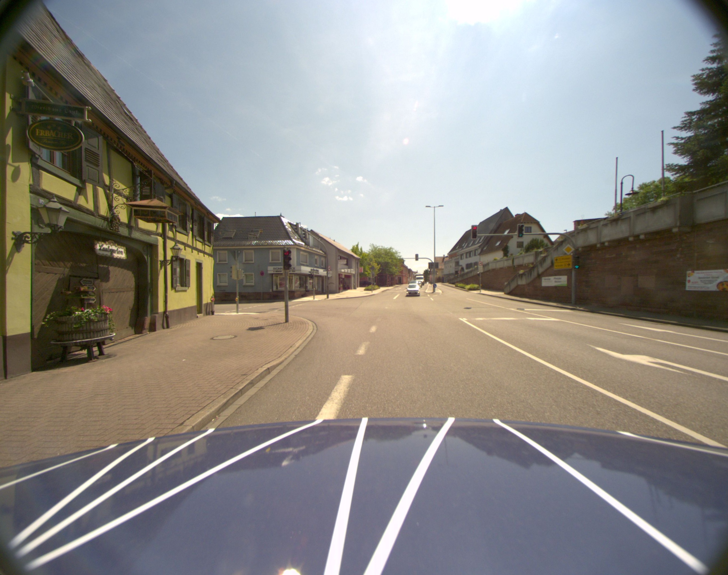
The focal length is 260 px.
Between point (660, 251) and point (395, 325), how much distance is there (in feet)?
44.9

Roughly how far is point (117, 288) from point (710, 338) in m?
19.3

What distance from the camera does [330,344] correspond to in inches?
306

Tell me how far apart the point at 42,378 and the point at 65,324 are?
110 cm

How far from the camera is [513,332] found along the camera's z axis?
890cm

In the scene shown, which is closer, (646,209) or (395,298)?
(646,209)

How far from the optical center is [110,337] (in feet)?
20.3

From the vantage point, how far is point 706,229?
10624mm

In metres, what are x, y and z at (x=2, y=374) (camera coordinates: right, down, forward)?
(-6.43, 1.50, 4.53)

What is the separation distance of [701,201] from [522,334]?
34.5ft

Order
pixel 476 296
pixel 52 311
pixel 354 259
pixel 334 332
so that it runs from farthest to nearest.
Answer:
pixel 354 259 → pixel 476 296 → pixel 334 332 → pixel 52 311

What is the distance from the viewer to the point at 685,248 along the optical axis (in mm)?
11444

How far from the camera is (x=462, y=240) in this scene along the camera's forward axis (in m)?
76.4

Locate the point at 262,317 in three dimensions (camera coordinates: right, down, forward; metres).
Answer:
(-5.96, 1.57, 14.82)

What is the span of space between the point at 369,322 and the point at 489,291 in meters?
33.9

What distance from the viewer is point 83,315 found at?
6033 mm

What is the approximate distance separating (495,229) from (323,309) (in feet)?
168

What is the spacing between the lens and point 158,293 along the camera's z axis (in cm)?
995

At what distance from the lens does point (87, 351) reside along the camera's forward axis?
561cm

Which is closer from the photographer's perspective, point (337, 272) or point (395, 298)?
point (395, 298)

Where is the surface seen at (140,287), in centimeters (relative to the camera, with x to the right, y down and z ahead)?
(-817, -9, 929)

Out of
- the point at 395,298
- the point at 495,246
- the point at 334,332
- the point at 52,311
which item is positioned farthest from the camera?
the point at 495,246

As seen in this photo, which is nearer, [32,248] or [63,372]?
[32,248]
